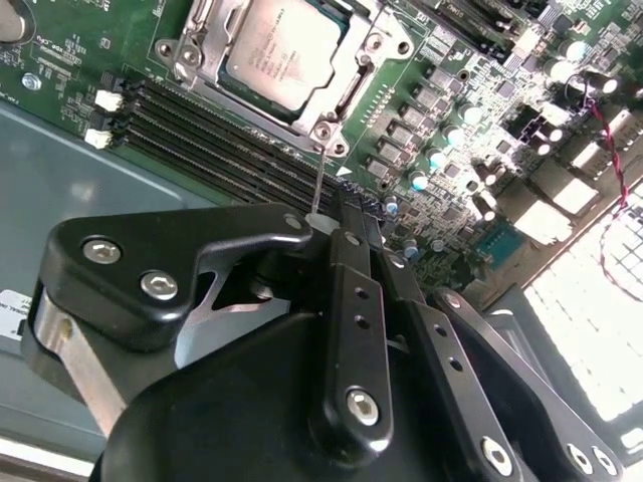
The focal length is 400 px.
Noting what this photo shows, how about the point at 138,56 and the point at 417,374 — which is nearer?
the point at 417,374

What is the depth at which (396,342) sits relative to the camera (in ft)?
0.303

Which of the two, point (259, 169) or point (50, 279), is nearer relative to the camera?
point (50, 279)

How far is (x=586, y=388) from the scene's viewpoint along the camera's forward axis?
15.8cm

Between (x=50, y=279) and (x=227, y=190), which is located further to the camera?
(x=227, y=190)

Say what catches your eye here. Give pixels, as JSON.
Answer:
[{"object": "thin wire lever", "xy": [318, 186]}]

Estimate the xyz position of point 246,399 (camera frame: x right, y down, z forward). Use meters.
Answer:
(-0.012, 0.025, 0.063)

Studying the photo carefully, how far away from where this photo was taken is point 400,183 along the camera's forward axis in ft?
0.712

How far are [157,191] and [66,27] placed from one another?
83 millimetres

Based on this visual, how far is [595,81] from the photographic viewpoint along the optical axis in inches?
7.23

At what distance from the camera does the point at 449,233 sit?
23.4 centimetres

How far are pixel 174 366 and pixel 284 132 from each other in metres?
0.151

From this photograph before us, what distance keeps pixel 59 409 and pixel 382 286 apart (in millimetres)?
94

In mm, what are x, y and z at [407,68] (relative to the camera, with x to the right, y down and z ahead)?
(41, -80, 186)

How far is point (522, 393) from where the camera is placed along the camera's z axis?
9.0 centimetres

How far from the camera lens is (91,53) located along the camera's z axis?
18.4 cm

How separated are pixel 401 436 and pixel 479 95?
173 millimetres

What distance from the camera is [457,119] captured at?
198 mm
